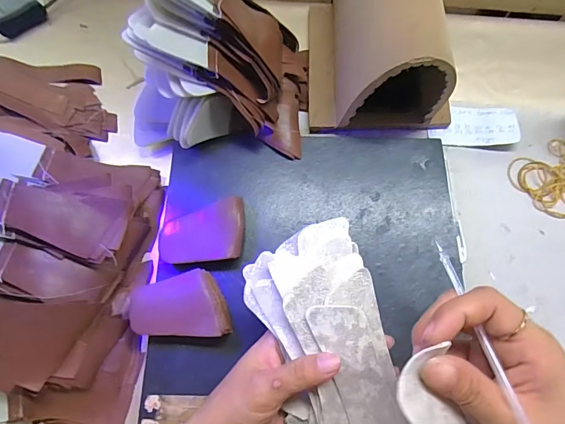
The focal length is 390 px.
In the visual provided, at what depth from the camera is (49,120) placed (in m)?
0.45

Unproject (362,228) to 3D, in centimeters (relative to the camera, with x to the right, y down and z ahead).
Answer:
(8.3, 1.7, 40.5)

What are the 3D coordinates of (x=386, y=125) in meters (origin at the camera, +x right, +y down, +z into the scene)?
(0.124, -0.103, 0.464)

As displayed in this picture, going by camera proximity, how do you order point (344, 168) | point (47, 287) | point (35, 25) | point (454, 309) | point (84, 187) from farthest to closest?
point (35, 25), point (344, 168), point (84, 187), point (47, 287), point (454, 309)

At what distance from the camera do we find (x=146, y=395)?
365 millimetres

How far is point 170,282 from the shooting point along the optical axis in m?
0.38

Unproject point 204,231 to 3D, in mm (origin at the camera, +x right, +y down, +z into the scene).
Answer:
(-78, 19, 396)

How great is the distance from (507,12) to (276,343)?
1.685 ft

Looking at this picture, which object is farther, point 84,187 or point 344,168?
point 344,168

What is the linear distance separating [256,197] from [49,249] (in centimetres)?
19.4

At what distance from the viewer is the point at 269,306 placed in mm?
297

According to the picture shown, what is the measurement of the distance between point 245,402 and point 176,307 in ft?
0.43

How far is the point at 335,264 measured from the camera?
0.966ft

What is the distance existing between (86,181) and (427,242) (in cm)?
34.2

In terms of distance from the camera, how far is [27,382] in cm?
34.1

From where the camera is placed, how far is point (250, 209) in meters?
0.41

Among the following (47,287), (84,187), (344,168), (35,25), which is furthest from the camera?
(35,25)

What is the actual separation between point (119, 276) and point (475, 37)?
0.51 meters

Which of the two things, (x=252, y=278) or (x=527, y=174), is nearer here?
(x=252, y=278)

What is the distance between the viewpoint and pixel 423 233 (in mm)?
402

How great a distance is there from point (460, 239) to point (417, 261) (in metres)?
0.06

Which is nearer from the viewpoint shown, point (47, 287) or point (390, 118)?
point (47, 287)

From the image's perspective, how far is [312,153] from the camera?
43.4 centimetres
